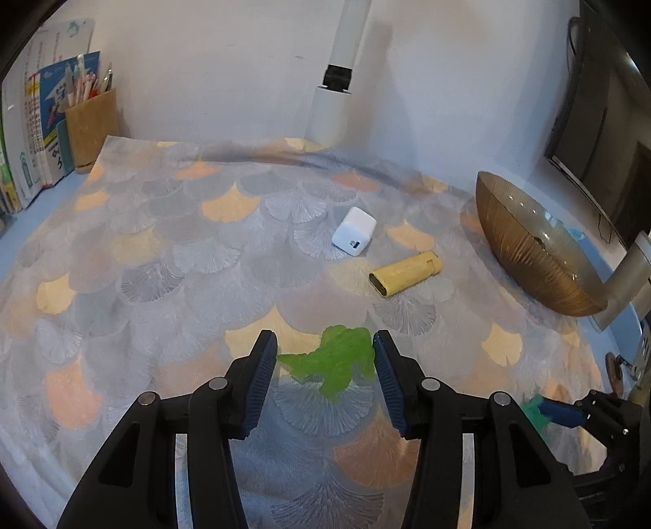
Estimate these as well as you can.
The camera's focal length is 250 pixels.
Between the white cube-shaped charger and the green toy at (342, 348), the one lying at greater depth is the white cube-shaped charger.
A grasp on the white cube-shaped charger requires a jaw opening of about 1.1 inches.
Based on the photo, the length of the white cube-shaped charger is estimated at 1.5 inches.
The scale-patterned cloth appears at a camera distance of 6.9 inches.
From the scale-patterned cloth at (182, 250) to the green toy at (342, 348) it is 5.7 inches.
